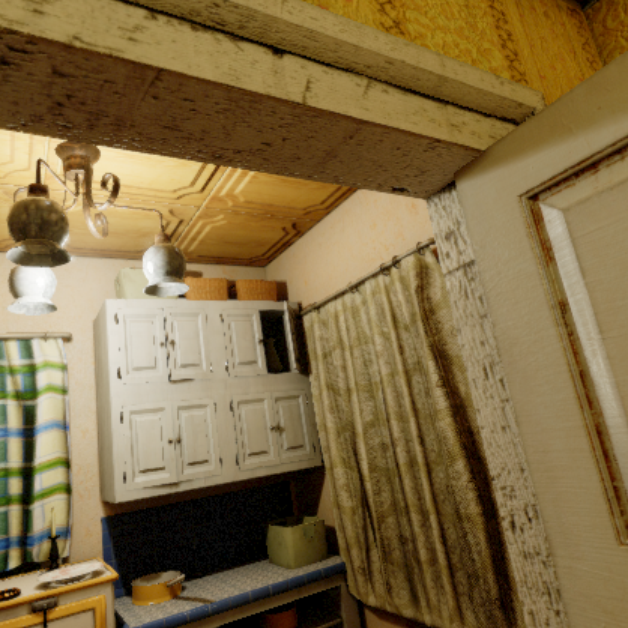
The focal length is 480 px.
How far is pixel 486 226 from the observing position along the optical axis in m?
1.12

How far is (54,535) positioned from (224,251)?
6.71ft

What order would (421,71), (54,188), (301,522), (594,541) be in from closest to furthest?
(594,541) < (421,71) < (54,188) < (301,522)

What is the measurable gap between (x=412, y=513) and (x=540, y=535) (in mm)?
1408

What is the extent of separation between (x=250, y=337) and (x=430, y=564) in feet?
5.33

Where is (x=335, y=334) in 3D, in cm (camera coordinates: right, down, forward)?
(12, 12, 287)

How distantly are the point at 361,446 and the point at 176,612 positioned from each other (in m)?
1.23

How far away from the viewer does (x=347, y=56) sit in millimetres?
930

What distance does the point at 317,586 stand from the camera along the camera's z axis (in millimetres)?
2727

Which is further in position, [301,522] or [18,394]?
[301,522]

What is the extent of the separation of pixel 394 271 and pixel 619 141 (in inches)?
62.5

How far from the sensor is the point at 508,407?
1112mm

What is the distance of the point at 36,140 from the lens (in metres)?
1.99

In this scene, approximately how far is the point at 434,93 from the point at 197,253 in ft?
8.52

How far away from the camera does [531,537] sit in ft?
3.50

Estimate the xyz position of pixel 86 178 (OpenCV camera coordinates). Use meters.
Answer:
(-1.00, -0.59, 2.04)

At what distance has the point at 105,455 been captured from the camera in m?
2.68

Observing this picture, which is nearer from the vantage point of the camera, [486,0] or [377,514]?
[486,0]

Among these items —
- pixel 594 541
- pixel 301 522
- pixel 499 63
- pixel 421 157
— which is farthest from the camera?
pixel 301 522

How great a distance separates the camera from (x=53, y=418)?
8.81ft

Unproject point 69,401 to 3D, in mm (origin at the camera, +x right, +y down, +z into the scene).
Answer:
(-1509, 542, 2872)

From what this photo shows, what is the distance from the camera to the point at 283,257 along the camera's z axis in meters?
3.66

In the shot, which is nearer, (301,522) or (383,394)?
(383,394)
